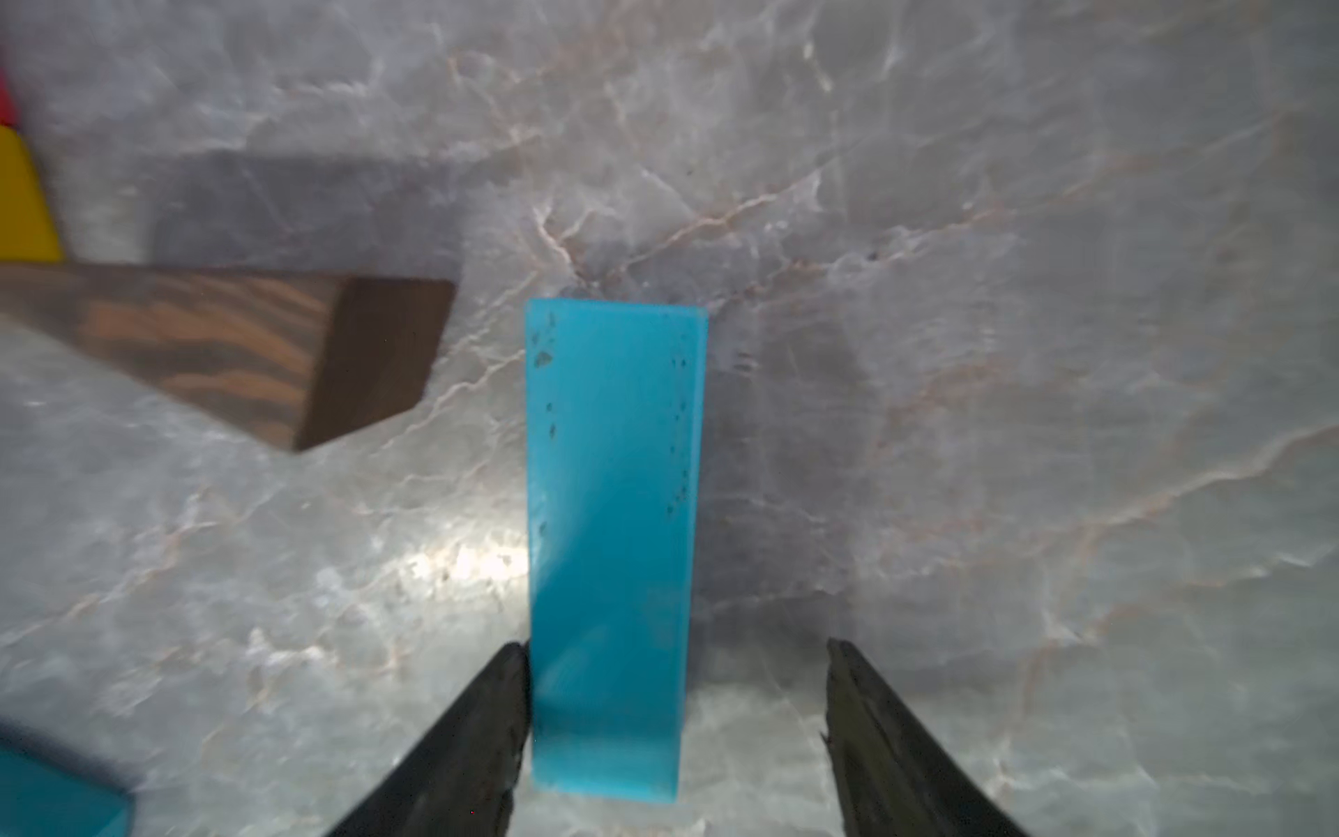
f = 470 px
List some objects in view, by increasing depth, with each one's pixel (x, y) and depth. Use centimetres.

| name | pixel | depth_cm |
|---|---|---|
| brown wooden block | [293, 362] | 6.7 |
| blue rectangular block | [615, 391] | 7.6 |

